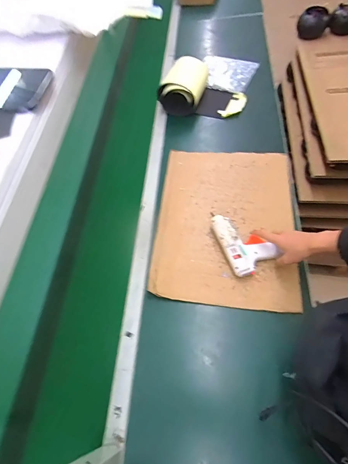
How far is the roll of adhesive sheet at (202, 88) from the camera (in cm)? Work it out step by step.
Opposite edges: (157, 92), (246, 97)
Actual span ~ 32.8 cm
Span in pixels = sqrt((246 - 157)**2 + (97 - 92)**2) = 89 px
Focal length ~ 280 px
Depth = focal length * actual span / span in pixels = 280 * 32.8 / 89 = 103.2 cm
